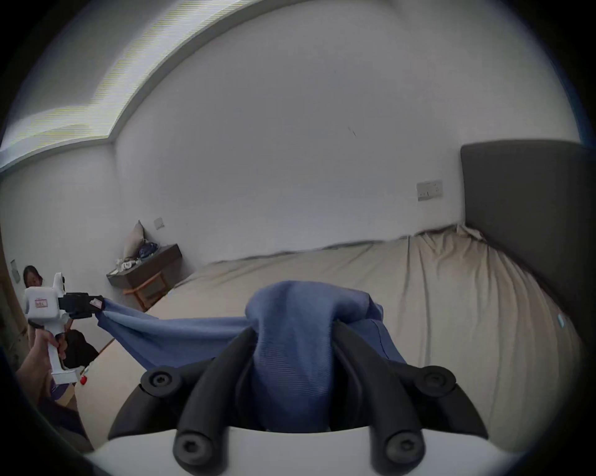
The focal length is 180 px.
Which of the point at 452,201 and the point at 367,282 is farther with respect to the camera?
the point at 452,201

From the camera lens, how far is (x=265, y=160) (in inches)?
38.43

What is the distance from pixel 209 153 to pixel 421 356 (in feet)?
4.79

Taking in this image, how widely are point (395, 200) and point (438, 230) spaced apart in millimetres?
340

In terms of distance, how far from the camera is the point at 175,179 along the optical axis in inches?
46.35

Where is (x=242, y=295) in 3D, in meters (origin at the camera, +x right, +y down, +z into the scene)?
(-0.266, 0.274, 0.799)

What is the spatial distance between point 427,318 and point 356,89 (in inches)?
43.02

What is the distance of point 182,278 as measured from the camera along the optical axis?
159.5 centimetres

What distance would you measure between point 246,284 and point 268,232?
0.40 metres

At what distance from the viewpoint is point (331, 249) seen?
1052 mm

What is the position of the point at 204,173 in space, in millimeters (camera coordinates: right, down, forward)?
(-673, -470, 1100)

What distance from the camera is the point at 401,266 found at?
26.58 inches

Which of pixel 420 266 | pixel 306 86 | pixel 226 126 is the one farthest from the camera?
pixel 226 126

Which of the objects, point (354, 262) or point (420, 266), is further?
point (354, 262)

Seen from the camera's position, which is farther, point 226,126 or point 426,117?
point 226,126

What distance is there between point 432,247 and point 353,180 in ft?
1.80

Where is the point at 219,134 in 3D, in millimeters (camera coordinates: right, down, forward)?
(-523, -691, 973)

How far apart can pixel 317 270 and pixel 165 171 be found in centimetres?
147.2

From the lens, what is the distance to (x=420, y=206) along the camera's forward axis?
85.4 cm

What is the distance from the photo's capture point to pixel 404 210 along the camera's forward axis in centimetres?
89.2

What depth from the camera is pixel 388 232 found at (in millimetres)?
962

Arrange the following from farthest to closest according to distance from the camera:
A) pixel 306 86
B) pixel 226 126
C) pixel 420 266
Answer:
pixel 226 126 > pixel 306 86 > pixel 420 266

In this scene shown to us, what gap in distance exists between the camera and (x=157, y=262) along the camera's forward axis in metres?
1.19
